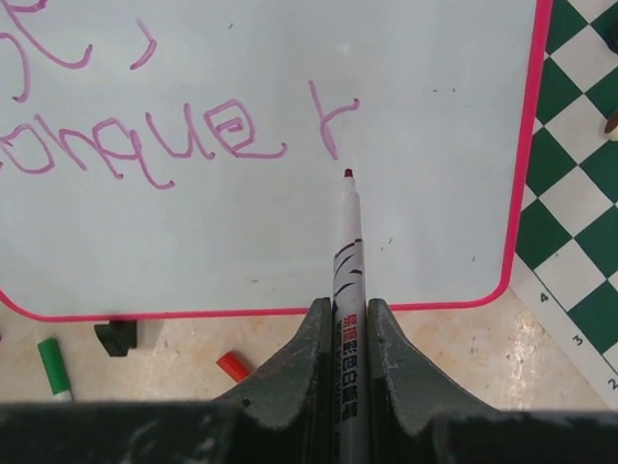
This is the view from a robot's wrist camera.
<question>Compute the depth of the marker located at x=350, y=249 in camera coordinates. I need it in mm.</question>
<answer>151 millimeters</answer>
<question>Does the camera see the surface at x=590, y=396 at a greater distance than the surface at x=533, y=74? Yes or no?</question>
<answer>yes</answer>
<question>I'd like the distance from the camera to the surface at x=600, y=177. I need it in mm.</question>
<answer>311 millimeters</answer>
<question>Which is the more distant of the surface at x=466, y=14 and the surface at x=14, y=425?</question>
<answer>the surface at x=466, y=14</answer>
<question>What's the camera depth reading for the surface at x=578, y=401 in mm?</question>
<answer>302 millimeters</answer>
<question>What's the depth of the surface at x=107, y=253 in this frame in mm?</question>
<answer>314 millimeters</answer>
